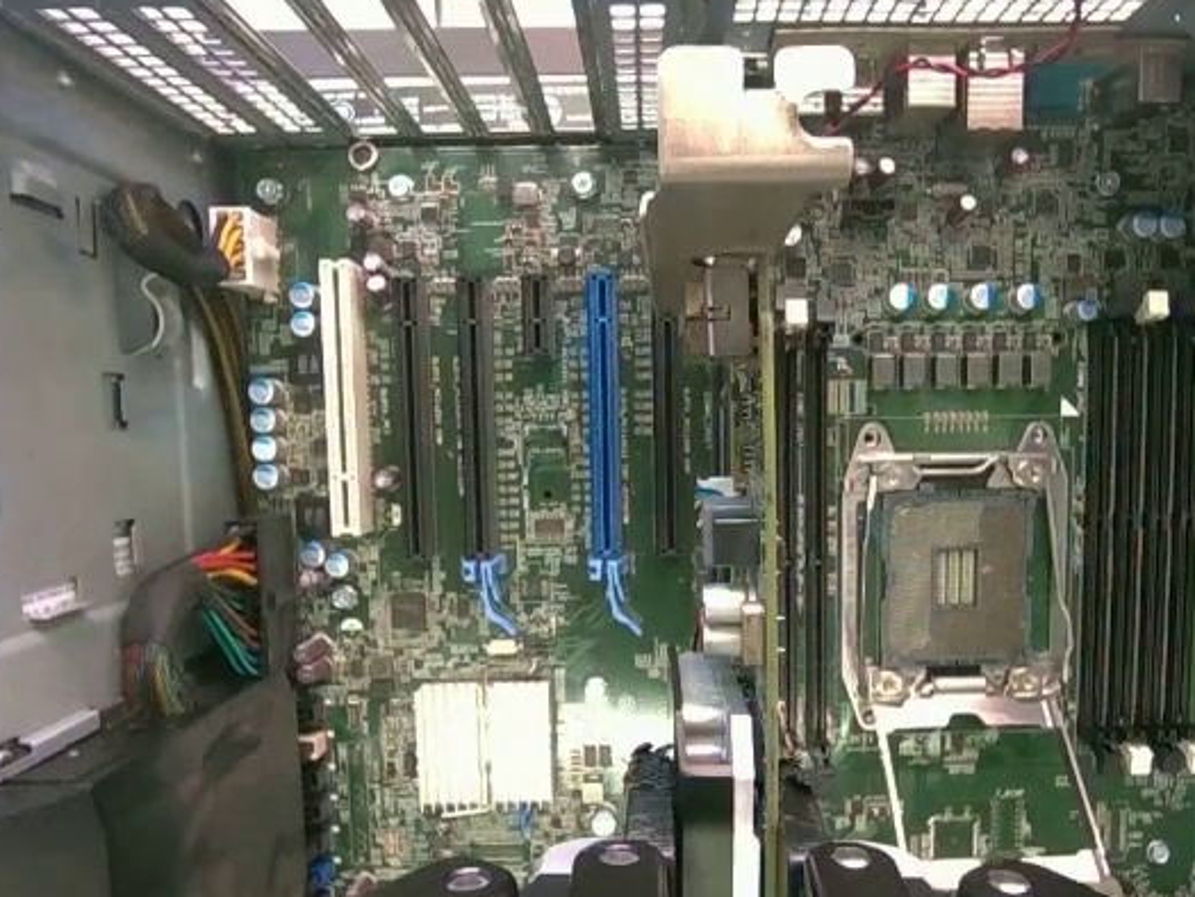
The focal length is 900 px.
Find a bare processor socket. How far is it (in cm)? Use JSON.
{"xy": [950, 558], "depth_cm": 29.9}
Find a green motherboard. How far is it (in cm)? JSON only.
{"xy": [540, 410], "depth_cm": 29.3}
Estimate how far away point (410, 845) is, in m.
0.305
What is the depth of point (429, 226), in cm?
28.7
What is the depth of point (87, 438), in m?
0.221
